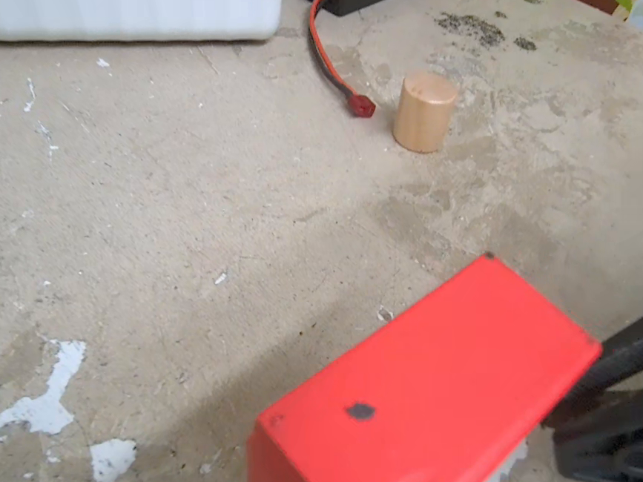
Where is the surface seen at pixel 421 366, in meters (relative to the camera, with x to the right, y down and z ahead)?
(0.017, 0.020, 0.082)

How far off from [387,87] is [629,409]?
26.5cm

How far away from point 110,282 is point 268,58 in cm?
19.2

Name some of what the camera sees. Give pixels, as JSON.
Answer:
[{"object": "red wire", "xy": [324, 53]}]

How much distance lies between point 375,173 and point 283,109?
70 mm

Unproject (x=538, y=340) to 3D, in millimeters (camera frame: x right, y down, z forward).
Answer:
(40, 17, 89)

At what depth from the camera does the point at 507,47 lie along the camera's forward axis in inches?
15.76

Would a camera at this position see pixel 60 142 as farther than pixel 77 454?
Yes

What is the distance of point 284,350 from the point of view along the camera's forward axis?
0.19 meters

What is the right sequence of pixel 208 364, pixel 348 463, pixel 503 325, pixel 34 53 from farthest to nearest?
pixel 34 53, pixel 208 364, pixel 503 325, pixel 348 463

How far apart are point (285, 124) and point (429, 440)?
0.24 m

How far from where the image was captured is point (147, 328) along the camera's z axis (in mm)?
190

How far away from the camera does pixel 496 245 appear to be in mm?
242

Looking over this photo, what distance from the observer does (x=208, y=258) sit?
0.714 ft

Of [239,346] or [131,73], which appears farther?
[131,73]

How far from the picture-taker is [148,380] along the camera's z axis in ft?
0.57

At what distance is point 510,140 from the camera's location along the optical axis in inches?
12.24

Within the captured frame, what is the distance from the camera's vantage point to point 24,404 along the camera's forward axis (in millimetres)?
164
